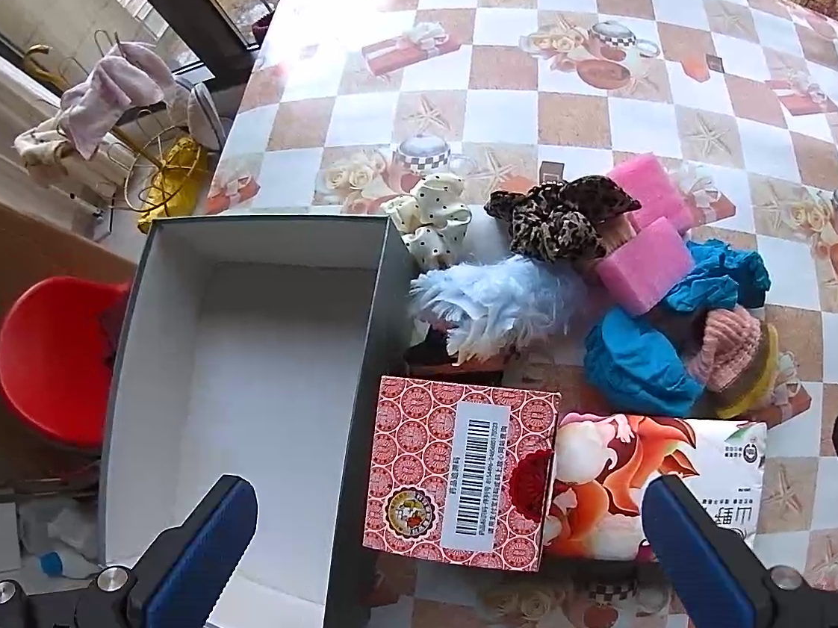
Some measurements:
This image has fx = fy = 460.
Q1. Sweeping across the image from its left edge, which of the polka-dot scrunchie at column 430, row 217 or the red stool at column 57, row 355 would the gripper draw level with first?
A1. The red stool

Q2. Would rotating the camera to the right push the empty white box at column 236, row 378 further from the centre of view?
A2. Yes

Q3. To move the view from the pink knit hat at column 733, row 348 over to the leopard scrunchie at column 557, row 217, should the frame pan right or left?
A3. Left

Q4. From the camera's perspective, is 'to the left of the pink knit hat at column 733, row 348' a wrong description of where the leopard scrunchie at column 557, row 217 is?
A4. No

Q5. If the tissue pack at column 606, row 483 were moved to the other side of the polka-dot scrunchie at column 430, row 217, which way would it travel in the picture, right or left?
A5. Left

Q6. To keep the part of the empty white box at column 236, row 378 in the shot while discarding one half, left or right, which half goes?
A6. Right

